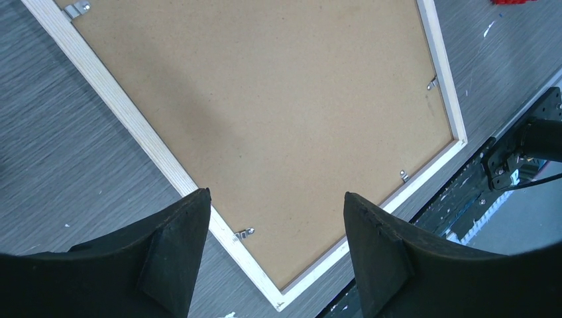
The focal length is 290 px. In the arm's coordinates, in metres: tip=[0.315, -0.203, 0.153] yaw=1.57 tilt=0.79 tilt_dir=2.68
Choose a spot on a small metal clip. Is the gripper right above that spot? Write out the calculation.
Small metal clip: pixel (240, 234)
Spot straight below the gripper: (221, 156)
Error right in the picture ≈ 0.017 m
Error up in the picture ≈ -0.081 m
Picture right, in the arm's axes = (cos(yaw), sin(yaw)) = (cos(1.57), sin(1.57)) = (0.001, 1.000)
Picture up, in the arm's axes = (-sin(yaw), cos(yaw)) = (-1.000, 0.001)
Move = error right × picture right + error up × picture up = 0.017 × (0.001, 1.000) + (-0.081) × (-1.000, 0.001) = (0.081, 0.017) m
Target = tip + move = (0.315, -0.203) + (0.081, 0.017) = (0.396, -0.186) m
Length of the move = √(0.081² + 0.017²) = 0.083 m
Lined up (within 0.02 m)? 0.083 ≥ 0.02, so no
